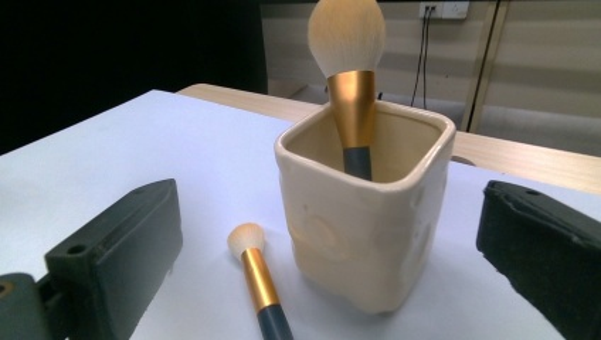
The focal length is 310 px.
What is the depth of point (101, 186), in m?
0.348
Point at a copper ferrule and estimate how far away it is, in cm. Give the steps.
Position in the image: (352, 85)
Edge pixels: (351, 71), (351, 146)
Size in pixels = 146 - 71 = 75 px
Actual size ≈ 4.5 cm
Depth = focal length * actual size / size in pixels = 310 * 4.5 / 75 = 18.6 cm
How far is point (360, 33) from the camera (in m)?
0.176
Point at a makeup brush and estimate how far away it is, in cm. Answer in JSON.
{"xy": [244, 238], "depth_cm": 22.9}
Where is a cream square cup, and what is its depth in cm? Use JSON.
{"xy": [362, 223], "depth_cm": 14.7}
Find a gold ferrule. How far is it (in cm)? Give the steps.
Position in the image: (264, 293)
Edge pixels: (247, 282), (269, 274)
Size in pixels = sqrt((269 - 247)^2 + (282 - 274)^2) = 23 px
Actual size ≈ 1.6 cm
Depth = focal length * actual size / size in pixels = 310 * 1.6 / 23 = 21.6 cm
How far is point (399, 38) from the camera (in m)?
1.289
